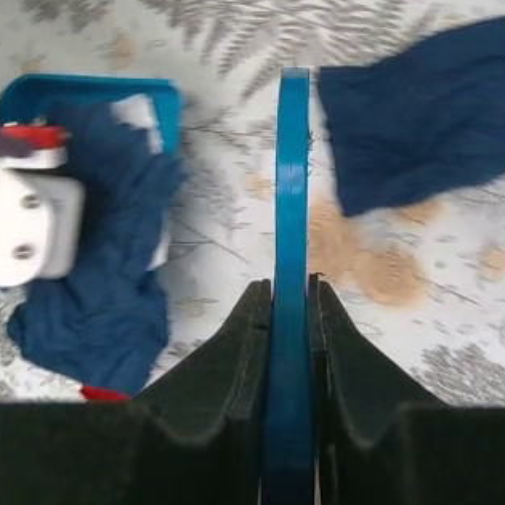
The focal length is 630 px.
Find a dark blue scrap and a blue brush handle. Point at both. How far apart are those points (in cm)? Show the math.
Dark blue scrap: pixel (480, 101), depth ≈ 28.8 cm
Blue brush handle: pixel (287, 451), depth ≈ 9.8 cm
Gap in the image plane ≈ 12.2 cm
Depth gap = 28.8 - 9.8 = 19.0 cm
Distance = √(gap in the image plane² + depth gap²) = √(12.2² + 19.0²) = 22.6 cm
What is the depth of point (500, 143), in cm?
28.7
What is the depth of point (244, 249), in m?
0.34
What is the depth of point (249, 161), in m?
0.33
